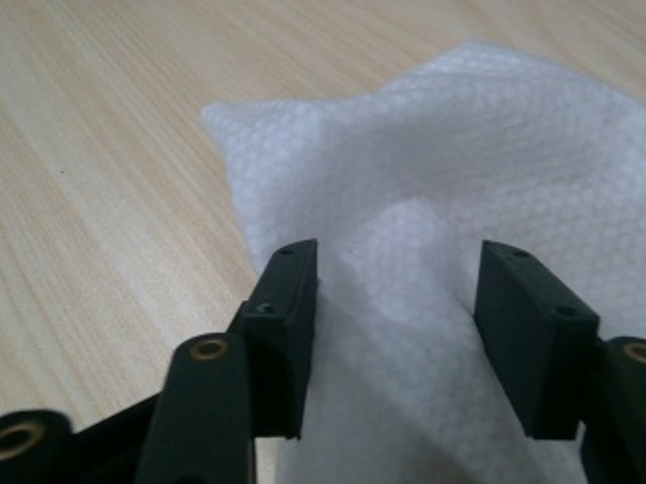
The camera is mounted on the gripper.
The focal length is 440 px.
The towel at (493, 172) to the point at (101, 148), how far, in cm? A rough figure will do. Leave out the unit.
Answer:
12
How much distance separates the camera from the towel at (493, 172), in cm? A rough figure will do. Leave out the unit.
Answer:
12
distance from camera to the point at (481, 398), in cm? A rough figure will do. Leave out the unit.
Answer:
8
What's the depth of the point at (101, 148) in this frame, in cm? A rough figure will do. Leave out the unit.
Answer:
15
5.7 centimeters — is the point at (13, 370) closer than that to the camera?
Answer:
Nope
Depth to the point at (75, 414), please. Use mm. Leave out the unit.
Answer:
118
